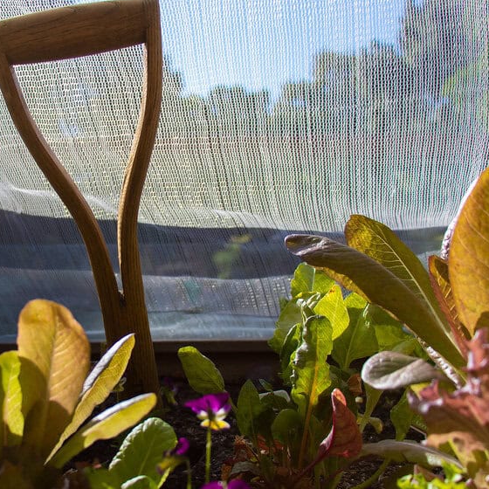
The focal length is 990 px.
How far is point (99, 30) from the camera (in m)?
0.604
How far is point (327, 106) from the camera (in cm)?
76.3
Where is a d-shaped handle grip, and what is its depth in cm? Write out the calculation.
Location: (74, 44)
Endpoints: (66, 7), (141, 388)
Size in the image = √((141 - 66)² + (388 - 7)²) = 388 px
Actual size ≈ 24.2 cm
Distance from the camera = focal length × actual size / size in the image = 990 × 24.2 / 388 = 61.7 cm
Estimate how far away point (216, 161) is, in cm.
81.8
